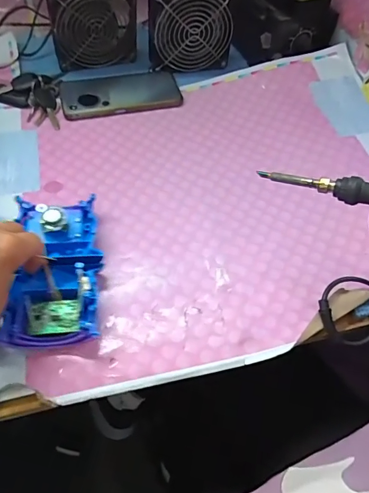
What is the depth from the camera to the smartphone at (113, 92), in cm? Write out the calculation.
Opposite edges: (61, 102), (179, 89)
Actual span across the line of sight ≈ 17.3 cm
Span in pixels = √((179 − 61)² + (102 − 89)²) = 119 px
Focal length ≈ 400 px
Depth = focal length × actual span ÷ span in pixels = 400 × 17.3 ÷ 119 = 58.2 cm
